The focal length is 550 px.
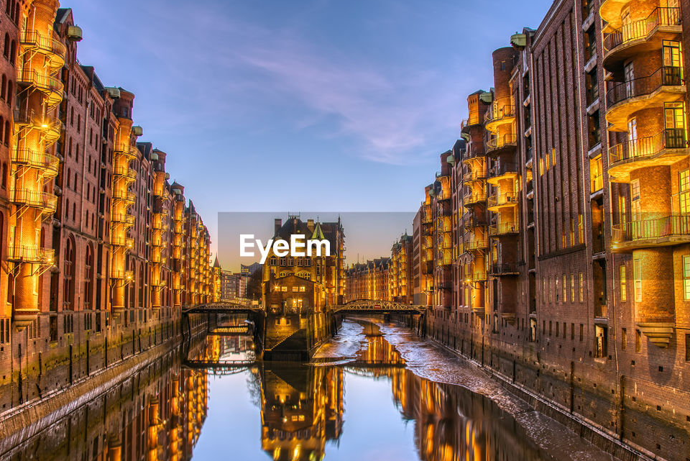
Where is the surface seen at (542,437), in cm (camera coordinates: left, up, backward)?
(-893, -936, -2434)

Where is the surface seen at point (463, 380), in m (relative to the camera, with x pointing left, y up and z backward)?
(-9.24, -11.60, -41.95)

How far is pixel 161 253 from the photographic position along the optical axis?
224ft

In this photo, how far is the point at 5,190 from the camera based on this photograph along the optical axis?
2705 cm

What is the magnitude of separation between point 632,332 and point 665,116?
7.99 meters

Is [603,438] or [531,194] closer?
[603,438]

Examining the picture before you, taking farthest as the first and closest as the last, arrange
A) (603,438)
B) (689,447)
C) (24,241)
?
(24,241), (603,438), (689,447)

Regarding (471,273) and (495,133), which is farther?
(471,273)

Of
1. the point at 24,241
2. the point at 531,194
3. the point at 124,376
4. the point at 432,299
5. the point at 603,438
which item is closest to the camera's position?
the point at 603,438

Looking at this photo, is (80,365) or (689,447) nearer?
(689,447)

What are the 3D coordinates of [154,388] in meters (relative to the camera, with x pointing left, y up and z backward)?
(14.47, -12.03, -41.76)

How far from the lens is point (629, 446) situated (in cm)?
1920

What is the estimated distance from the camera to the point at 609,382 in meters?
21.9

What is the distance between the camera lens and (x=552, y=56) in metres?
31.1

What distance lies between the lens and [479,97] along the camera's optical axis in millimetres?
51841

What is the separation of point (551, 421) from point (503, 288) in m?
12.3

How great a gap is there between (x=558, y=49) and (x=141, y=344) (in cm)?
4634

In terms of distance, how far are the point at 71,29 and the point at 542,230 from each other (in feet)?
105

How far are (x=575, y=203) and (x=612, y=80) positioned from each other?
663 cm

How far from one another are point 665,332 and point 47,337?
101 feet

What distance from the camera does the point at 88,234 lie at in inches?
1676

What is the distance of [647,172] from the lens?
18946 millimetres

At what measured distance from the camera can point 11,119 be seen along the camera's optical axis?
27.5m
